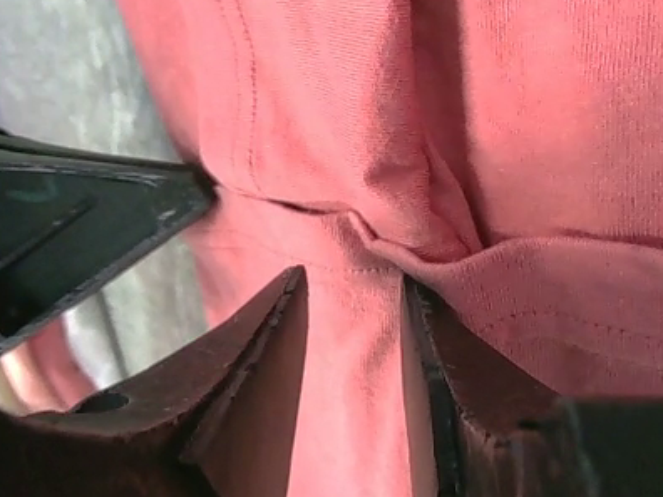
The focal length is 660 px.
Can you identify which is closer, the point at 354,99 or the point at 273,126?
the point at 354,99

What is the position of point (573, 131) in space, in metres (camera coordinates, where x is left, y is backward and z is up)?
(-0.041, -0.108, 0.020)

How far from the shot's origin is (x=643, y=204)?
103mm

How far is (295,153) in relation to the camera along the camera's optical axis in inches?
6.67

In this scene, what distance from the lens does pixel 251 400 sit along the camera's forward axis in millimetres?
89

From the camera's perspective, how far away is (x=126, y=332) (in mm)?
499

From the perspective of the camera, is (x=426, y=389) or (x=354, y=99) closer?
(x=426, y=389)

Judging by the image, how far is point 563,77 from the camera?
10.6 cm

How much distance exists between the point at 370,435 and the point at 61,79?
30.5 cm

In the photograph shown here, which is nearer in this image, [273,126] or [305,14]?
[305,14]

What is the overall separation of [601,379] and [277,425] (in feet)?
0.193

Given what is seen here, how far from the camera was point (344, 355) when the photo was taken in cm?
18.3

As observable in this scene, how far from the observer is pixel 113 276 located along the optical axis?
22.5cm

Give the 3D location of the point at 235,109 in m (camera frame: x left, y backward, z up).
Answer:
(0.027, -0.189, 0.040)

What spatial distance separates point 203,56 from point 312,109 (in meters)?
0.064

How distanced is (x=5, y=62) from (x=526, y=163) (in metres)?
0.494

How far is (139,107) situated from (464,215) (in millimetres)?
200

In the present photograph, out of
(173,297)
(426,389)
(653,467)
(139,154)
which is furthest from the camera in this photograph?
(173,297)

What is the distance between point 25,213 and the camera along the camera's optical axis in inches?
8.62

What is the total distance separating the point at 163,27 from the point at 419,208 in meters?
0.124

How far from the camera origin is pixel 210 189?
0.218 metres

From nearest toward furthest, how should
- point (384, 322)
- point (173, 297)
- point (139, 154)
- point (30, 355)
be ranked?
point (384, 322) → point (139, 154) → point (173, 297) → point (30, 355)

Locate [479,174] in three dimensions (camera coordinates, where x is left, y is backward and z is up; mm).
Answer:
(-30, -130, 15)
